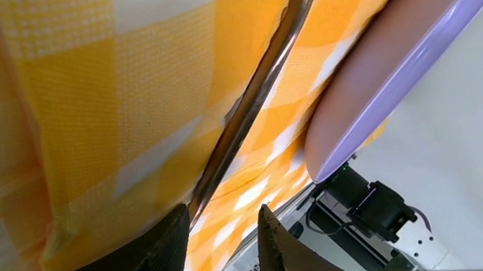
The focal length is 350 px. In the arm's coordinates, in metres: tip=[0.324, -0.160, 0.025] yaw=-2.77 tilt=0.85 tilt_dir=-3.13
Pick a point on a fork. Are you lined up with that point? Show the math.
Fork: at (257, 88)
Where the gripper would land if it went straight down: (208, 198)
Gap right in the image ≈ 0.025 m
Gap up in the image ≈ 0.055 m
Image right, in the arm's axes = (cos(yaw), sin(yaw)) = (cos(-2.77), sin(-2.77)) = (-0.932, -0.363)
Image up, in the arm's axes = (-sin(yaw), cos(yaw)) = (0.363, -0.932)
Move = gap right × image right + gap up × image up = 0.025 × (-0.932, -0.363) + 0.055 × (0.363, -0.932) = (-0.003, -0.060) m
New position = tip + move = (0.324, -0.160) + (-0.003, -0.060) = (0.321, -0.220) m
Distance to move = √((-0.003)² + (-0.060)²) = 0.060 m
Lined up (within 0.02 m)? 0.060 ≥ 0.02, so no
